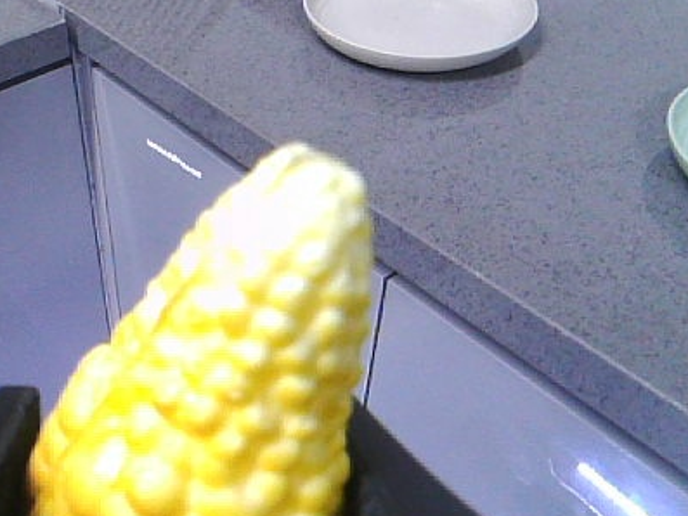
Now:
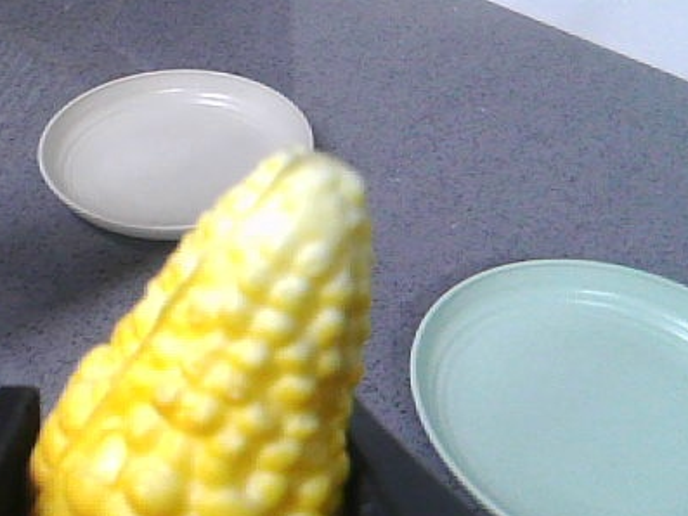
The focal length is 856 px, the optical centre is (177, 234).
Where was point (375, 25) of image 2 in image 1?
out of view
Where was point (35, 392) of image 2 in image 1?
on the gripper
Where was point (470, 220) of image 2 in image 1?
[671, 58]
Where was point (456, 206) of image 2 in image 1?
[657, 49]
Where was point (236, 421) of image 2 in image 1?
moved
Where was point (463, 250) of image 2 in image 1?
[672, 77]
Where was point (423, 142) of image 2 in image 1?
[614, 7]
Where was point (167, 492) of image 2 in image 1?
moved
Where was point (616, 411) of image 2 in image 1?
out of view
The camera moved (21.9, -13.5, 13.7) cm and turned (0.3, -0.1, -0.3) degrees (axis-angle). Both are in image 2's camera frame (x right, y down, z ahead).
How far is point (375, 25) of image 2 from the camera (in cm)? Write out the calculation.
Same point in image 1: out of view, so can't triangulate
Depth by eye ≈ 82.3 cm
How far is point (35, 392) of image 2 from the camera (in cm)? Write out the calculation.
Same point in image 1: it moves with the camera, so can't triangulate
Depth by eye ≈ 11.5 cm
